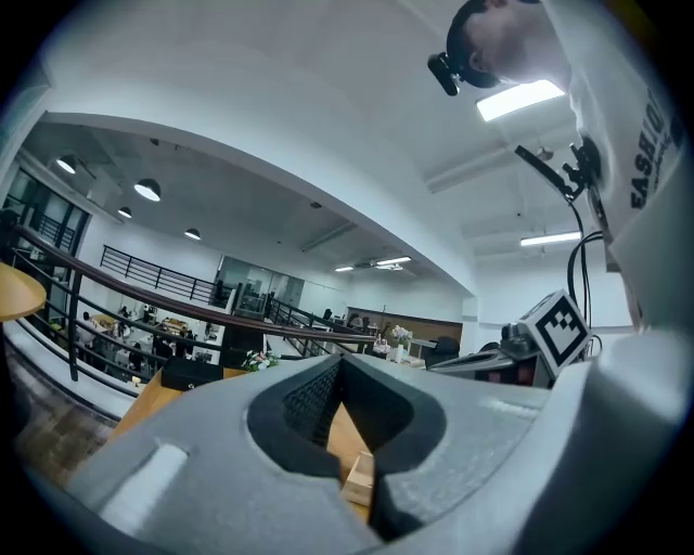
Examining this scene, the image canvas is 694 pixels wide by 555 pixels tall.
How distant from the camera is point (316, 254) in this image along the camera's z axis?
6.623 metres

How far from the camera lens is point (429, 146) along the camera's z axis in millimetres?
1875

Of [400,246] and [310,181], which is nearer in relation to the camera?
[310,181]

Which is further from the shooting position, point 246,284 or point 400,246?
point 246,284

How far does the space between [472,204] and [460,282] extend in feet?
5.106

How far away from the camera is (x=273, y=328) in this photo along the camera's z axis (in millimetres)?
1091

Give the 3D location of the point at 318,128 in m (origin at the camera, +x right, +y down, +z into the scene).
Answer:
(-0.253, -1.520, 1.353)

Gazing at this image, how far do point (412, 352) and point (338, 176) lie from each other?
16.815 ft

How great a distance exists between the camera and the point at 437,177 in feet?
7.180

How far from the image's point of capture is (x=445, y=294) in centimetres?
444.0

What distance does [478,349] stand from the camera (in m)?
3.289

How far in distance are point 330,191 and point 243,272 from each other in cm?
575.9

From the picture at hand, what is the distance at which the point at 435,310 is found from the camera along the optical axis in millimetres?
4535

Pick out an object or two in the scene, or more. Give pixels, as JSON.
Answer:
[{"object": "container", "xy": [358, 478]}]

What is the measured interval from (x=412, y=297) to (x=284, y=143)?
535.2cm

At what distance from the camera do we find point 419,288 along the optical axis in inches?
203.03

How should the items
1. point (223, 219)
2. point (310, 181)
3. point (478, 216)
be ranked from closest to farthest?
1. point (310, 181)
2. point (478, 216)
3. point (223, 219)

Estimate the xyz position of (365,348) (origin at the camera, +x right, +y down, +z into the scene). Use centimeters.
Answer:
(24.5, 77.7, 164.6)
